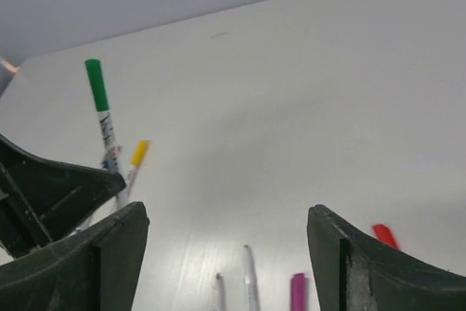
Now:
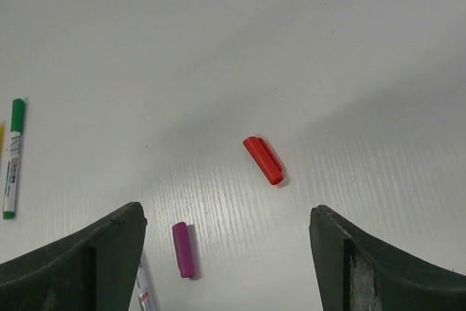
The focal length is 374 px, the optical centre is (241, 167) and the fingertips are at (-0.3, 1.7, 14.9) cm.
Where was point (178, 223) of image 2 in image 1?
[297, 274]
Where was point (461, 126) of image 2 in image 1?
out of view
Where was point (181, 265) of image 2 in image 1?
[294, 308]
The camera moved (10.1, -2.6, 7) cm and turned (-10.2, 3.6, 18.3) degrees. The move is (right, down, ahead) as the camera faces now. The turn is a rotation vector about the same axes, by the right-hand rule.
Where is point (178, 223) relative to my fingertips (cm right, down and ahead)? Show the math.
In image 1: (297, 274)
Lens distortion: small
With the camera's turn undone = (297, 274) rotated by (10.2, -3.6, -18.3) degrees = (291, 187)
Disparity in x = 291 - 178 = 113 px
Pixels from centre = 291 - 241 = 50 px
Depth = (focal length × move right - pixels from centre × move ahead) / disparity = (374 × 10.1 - 50 × 7) / 113 = (3777.4 - 350) / 113 = 3427.4 / 113 = 30.3 cm
Right of the camera = (x - centre x) × depth / focal length = (178 - 241) × 30.3 / 374 = -5.1 cm
Down from the camera = (y - centre y) × depth / focal length = (223 - 167) × 30.3 / 374 = 4.5 cm
Offset = (right, down, depth) - fingertips = (-5.1, 4.5, 30.3) - (-0.3, 1.7, 14.9) = (-4.8, 2.8, 15.4) cm
Would the fingertips close on that exact spot? no
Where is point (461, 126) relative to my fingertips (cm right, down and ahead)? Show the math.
In image 1: out of view, so can't triangulate
Estimated depth ≈ 23.4 cm
Right of the camera ≈ 14.0 cm
Down from the camera ≈ -2.6 cm
Offset = (right, down, depth) - fingertips = (14.0, -2.6, 23.4) - (-0.3, 1.7, 14.9) = (14.3, -4.3, 8.5) cm
Would the fingertips close on that exact spot? no
